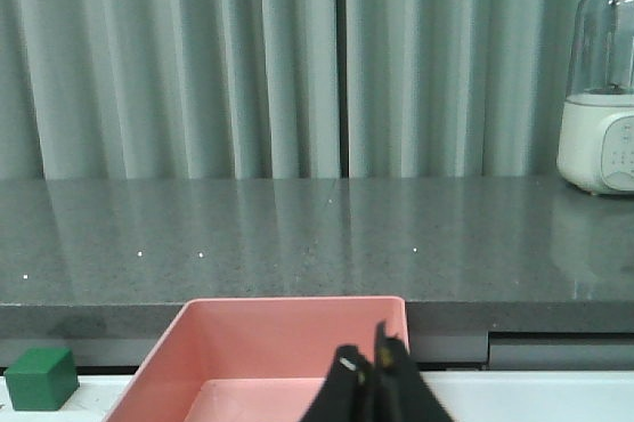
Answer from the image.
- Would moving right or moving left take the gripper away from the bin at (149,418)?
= right
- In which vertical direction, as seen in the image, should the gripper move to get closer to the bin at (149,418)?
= down
